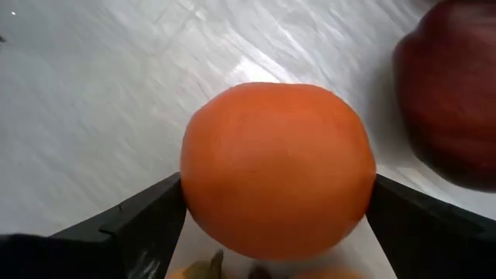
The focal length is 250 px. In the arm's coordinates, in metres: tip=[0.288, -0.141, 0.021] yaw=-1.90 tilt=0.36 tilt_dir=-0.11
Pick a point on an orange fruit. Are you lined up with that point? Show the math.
Orange fruit: pixel (277, 167)
Spot straight below the gripper: (274, 184)
Offset right in the picture ≈ 0.000 m
Offset up in the picture ≈ 0.010 m
Picture right, in the arm's axes = (cos(yaw), sin(yaw)) = (cos(-1.90), sin(-1.90)) = (-0.323, -0.946)
Picture up, in the arm's axes = (-sin(yaw), cos(yaw)) = (0.946, -0.323)
Move = offset right × picture right + offset up × picture up = 0.000 × (-0.323, -0.946) + 0.010 × (0.946, -0.323) = (0.009, -0.003) m
Target = tip + move = (0.288, -0.141) + (0.009, -0.003) = (0.297, -0.144) m
Length of the move = √(0.009² + (-0.003)²) = 0.009 m
Lined up (within 0.02 m)? 0.009 < 0.02, so yes
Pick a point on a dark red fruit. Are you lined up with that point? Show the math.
Dark red fruit: pixel (449, 92)
Spot straight below the gripper: (274, 184)
Offset right in the picture ≈ 0.066 m
Offset up in the picture ≈ 0.037 m
Picture right, in the arm's axes = (cos(yaw), sin(yaw)) = (cos(-1.90), sin(-1.90)) = (-0.323, -0.946)
Picture up, in the arm's axes = (-sin(yaw), cos(yaw)) = (0.946, -0.323)
Move = offset right × picture right + offset up × picture up = 0.066 × (-0.323, -0.946) + 0.037 × (0.946, -0.323) = (0.014, -0.074) m
Target = tip + move = (0.288, -0.141) + (0.014, -0.074) = (0.302, -0.215) m
Length of the move = √(0.014² + (-0.074)²) = 0.075 m
Lined up (within 0.02 m)? 0.075 ≥ 0.02, so no
